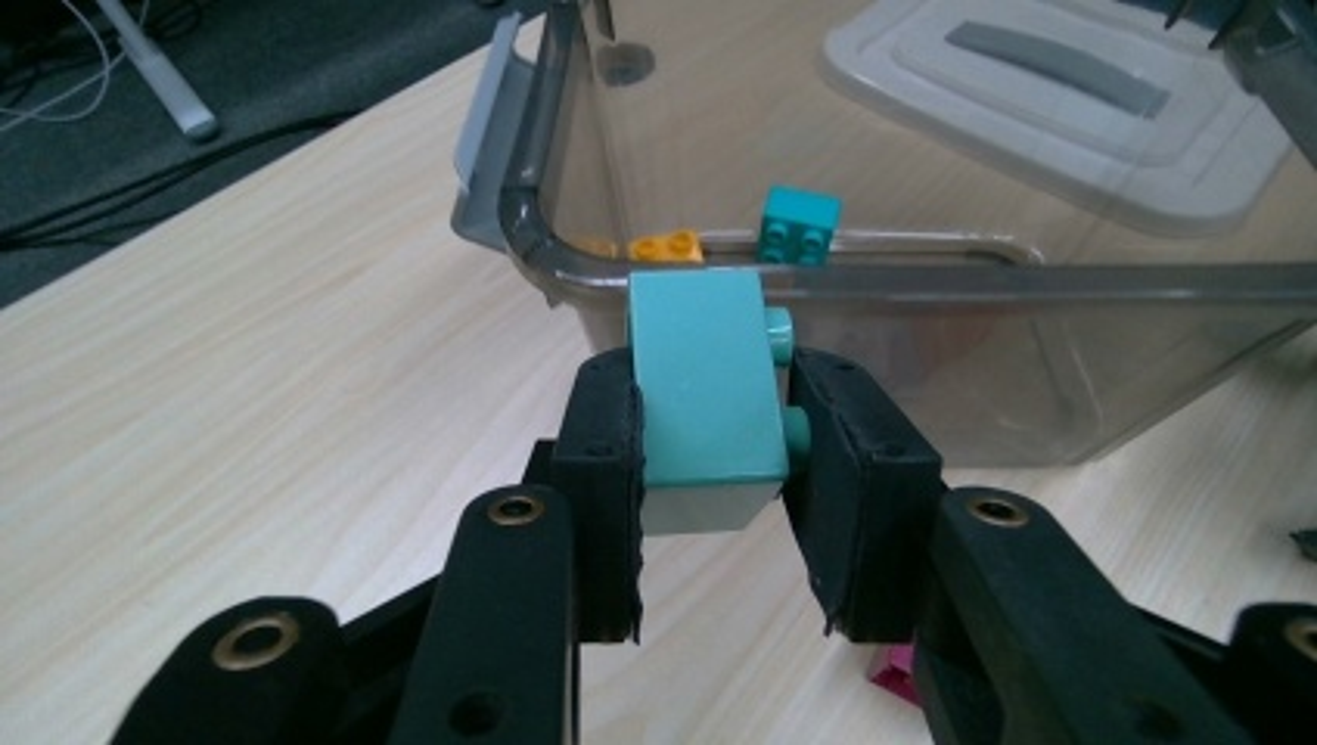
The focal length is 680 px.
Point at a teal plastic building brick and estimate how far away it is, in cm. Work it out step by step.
Position in the image: (802, 212)
Opposite edges: (761, 221), (832, 235)
Size in the image = √((832 - 761)² + (235 - 221)²) = 72 px
Physical size ≈ 3.1 cm
Distance = focal length × physical size / size in the image = 680 × 3.1 / 72 = 29.3 cm
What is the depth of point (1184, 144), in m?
0.25
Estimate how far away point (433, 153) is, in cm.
39.1
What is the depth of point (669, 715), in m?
0.22
